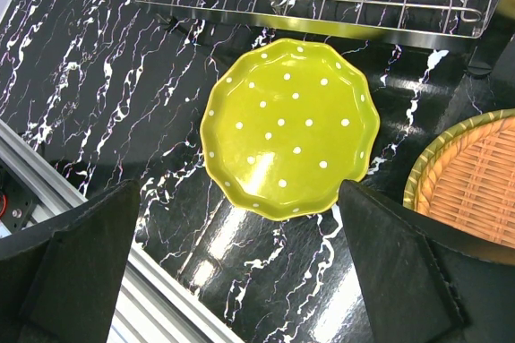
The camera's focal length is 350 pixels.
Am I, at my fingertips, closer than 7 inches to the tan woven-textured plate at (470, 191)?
No
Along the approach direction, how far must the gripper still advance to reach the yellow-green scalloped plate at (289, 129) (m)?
About 0.177 meters along the axis.
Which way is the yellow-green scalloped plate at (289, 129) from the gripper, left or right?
I'd say right.
